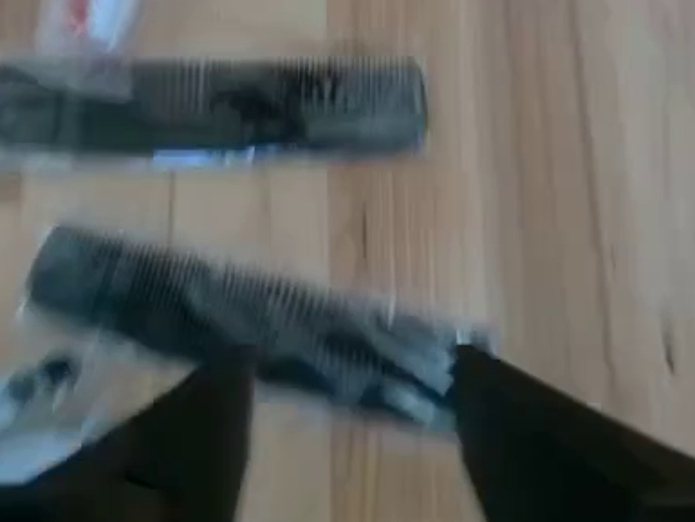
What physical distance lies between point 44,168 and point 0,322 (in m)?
0.04

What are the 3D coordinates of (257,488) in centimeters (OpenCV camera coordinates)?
(-2.3, 5.8, 14.7)

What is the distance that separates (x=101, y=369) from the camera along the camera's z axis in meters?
0.15

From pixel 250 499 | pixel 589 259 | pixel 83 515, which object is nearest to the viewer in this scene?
pixel 83 515

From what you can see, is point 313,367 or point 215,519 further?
point 313,367

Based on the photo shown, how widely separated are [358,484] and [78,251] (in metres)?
0.10

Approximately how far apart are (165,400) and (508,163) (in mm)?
126

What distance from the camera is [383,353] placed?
15.6cm

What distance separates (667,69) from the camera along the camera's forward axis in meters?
0.18

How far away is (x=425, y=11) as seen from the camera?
179mm

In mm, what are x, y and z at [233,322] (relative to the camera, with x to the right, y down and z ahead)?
(-30, 16, 153)

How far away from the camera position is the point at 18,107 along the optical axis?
16.1 cm

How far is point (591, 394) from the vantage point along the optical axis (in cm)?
16.1

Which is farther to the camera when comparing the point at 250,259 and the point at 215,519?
the point at 250,259

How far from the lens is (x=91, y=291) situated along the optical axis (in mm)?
152

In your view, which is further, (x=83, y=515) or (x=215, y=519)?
(x=215, y=519)

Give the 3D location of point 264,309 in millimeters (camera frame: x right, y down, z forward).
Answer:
(-22, 13, 155)

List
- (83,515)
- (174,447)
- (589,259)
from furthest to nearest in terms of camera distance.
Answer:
1. (589,259)
2. (174,447)
3. (83,515)

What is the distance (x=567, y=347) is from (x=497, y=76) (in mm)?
80

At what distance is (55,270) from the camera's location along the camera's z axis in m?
0.15

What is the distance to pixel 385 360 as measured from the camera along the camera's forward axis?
155 millimetres

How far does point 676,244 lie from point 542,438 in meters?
0.12
